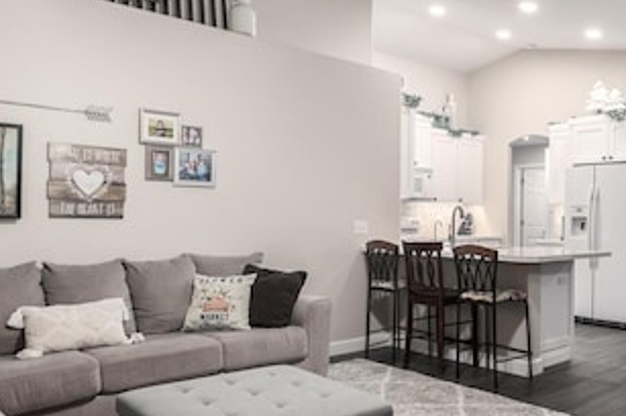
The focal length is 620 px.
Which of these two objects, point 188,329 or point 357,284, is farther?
point 357,284

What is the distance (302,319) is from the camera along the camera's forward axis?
4.02 m

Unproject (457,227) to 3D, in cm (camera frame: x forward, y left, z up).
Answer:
(774, -189, -25)

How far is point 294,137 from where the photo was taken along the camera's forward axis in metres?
4.99

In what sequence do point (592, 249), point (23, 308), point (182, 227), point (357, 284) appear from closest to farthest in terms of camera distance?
point (23, 308) → point (182, 227) → point (357, 284) → point (592, 249)

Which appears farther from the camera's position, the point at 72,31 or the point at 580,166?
the point at 580,166

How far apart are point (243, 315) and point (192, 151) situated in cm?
126

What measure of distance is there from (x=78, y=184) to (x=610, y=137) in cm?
528

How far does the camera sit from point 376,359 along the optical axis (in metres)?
4.98

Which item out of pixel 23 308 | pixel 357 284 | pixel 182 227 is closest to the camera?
pixel 23 308

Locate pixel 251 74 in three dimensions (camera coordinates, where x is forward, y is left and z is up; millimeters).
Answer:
(4759, 435, 1009)

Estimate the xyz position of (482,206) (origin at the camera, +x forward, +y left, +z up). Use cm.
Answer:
(806, -230, 1)

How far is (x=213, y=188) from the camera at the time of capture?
459 cm

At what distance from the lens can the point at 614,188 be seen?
6.15 metres

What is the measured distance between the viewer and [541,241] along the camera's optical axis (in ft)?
24.2

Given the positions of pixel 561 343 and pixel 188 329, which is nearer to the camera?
pixel 188 329

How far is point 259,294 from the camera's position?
4017mm

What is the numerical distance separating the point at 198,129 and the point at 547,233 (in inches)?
195

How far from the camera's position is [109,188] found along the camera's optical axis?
4.13 m

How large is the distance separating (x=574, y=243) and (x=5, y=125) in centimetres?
542

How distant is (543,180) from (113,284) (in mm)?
6101

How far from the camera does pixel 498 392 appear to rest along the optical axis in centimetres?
399

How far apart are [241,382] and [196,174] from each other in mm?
2035
